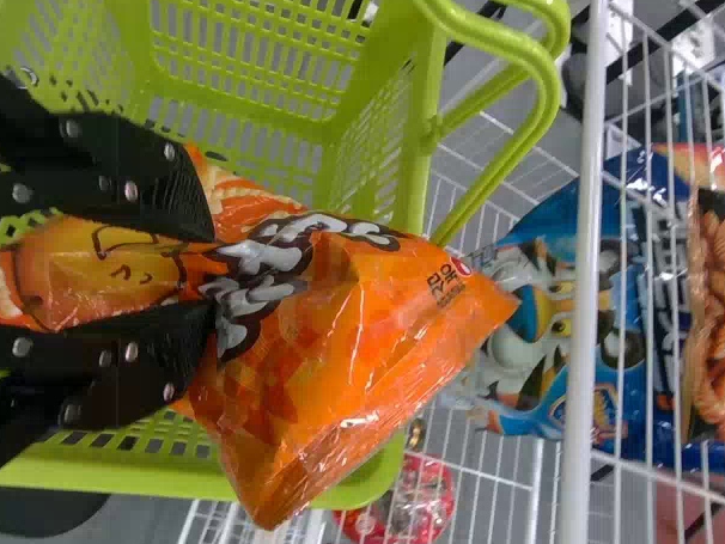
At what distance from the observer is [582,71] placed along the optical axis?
1.99m

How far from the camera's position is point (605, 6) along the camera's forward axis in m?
0.33

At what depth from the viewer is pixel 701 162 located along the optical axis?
1.273 feet

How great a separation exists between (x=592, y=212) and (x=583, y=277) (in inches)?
1.62

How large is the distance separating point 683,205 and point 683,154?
0.161ft

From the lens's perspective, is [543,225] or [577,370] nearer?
[577,370]

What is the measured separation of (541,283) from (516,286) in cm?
2.5

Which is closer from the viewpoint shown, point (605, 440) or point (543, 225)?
point (605, 440)

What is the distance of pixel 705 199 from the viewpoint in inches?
12.06

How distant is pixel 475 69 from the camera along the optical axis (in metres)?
1.75

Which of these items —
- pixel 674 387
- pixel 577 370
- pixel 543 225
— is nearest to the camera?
pixel 577 370

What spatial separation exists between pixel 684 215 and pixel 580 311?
0.22 m

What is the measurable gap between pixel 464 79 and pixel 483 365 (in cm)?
151.1

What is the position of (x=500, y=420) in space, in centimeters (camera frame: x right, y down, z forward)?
(13.6, 14.6, 46.0)

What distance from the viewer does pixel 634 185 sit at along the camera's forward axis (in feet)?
1.29

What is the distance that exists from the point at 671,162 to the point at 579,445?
0.989ft

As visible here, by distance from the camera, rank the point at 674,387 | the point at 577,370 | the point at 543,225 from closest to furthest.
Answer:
the point at 577,370
the point at 674,387
the point at 543,225

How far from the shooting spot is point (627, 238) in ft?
1.28

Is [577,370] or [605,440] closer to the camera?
[577,370]

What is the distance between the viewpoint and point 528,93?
1.86 metres

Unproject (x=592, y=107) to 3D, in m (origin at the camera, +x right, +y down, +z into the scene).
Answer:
(0.144, -0.103, 0.288)

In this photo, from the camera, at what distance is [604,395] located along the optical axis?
364 mm

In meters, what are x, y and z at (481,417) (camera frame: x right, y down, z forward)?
(0.125, 0.154, 0.492)
